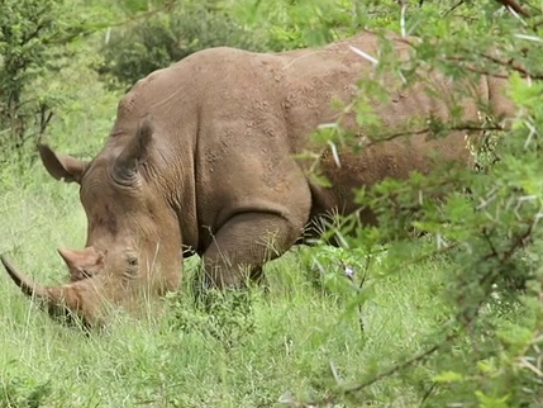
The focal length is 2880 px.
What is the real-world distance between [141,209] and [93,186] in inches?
13.1

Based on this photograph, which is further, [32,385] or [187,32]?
[187,32]

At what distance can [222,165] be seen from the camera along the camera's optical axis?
48.4ft

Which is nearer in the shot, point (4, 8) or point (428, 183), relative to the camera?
point (428, 183)

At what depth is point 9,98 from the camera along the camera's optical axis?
25152mm

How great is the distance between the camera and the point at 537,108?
6668 mm

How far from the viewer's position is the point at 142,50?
94.6 ft

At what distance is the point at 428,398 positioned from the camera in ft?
28.6

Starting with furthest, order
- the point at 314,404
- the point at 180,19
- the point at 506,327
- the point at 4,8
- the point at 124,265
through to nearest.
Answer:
the point at 180,19, the point at 4,8, the point at 124,265, the point at 314,404, the point at 506,327

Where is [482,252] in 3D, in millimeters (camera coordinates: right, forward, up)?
(560, 7640, -129)

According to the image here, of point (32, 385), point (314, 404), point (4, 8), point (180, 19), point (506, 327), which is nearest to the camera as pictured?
point (506, 327)

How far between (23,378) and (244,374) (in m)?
1.06

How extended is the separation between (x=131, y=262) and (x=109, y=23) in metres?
7.02

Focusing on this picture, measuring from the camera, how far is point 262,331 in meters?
13.5

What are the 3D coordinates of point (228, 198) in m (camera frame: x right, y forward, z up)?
(-0.22, 14.75, 0.03)

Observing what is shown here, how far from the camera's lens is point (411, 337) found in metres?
13.0

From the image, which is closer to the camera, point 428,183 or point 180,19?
point 428,183

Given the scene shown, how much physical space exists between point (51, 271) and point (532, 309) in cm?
1029

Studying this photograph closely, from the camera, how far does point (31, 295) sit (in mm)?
14496

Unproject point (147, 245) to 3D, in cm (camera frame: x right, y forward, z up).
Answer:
(-64, 1494, -21)

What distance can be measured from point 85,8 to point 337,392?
884 inches

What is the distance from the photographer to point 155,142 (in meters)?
14.9

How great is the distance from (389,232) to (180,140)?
7118 millimetres
